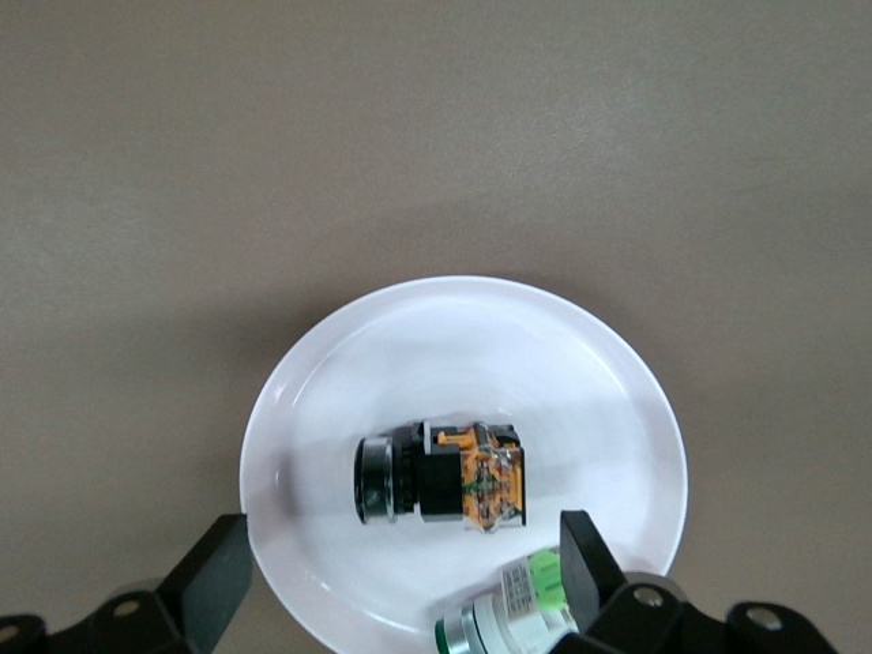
the orange switch near (444, 478) approach depth from the gripper tips	4.3 centimetres.
jaw tips to the plate near (465, 348) forward along the gripper's pointing direction	6.3 centimetres.
jaw alignment to the plate near (465, 348)	Right by 2.2 centimetres, then up by 4.5 centimetres.
side offset from the fingertips to the orange switch near (444, 478)	Right by 1.4 centimetres.
